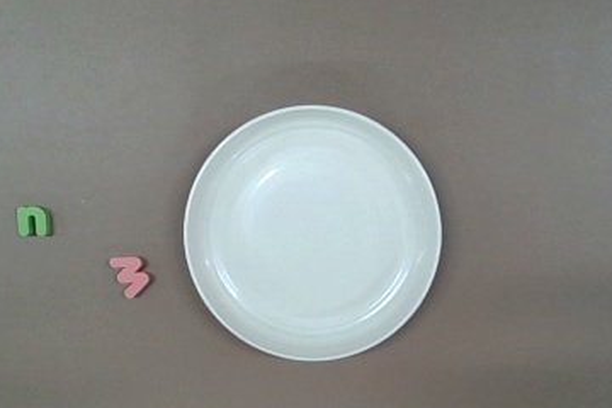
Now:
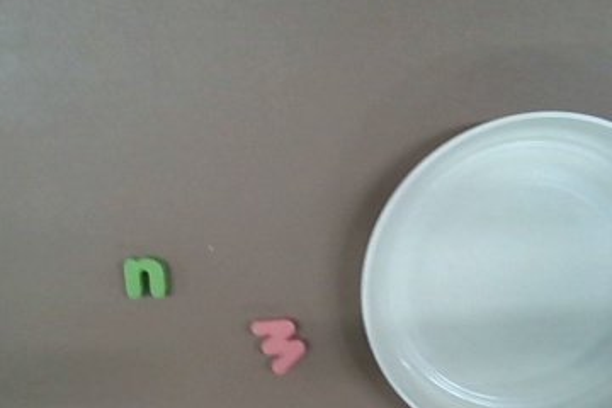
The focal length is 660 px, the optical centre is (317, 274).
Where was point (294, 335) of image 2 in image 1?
[141, 269]
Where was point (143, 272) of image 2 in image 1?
[31, 217]
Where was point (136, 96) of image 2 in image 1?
[31, 88]
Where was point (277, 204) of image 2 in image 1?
[131, 170]
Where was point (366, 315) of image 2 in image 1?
[188, 254]
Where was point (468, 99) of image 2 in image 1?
[267, 98]
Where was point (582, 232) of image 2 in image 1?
[352, 198]
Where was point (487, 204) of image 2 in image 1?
[281, 175]
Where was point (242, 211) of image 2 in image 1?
[105, 174]
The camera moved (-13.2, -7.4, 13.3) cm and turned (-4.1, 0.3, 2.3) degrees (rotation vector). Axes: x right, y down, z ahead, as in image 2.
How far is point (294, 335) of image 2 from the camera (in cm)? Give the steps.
In image 1: (141, 269)
Lens distortion: small
Without the rotation = (141, 269) rotated by (4.1, -0.3, -2.3) degrees = (136, 229)
Disparity in x = 136 - 294 = -158 px
Pixels from centre = 136 - 317 = -181 px
Depth = (focal length · move right - pixels from centre · move ahead) / disparity = (660 · (-13.2) - (-181) · 13.3) / (-158) = (-8712 - (-2407.3)) / (-158) = -6304.7 / (-158) = 39.9 cm
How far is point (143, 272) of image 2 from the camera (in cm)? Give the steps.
In image 1: (31, 217)
Lens distortion: small
Without the rotation = (31, 217) rotated by (4.1, -0.3, -2.3) degrees = (21, 181)
Disparity in x = 21 - 143 = -122 px
Pixels from centre = 21 - 317 = -296 px
Depth = (focal length · move right - pixels from centre · move ahead) / disparity = (660 · (-13.2) - (-296) · 13.3) / (-122) = (-8712 - (-3936.8)) / (-122) = -4775.2 / (-122) = 39.1 cm
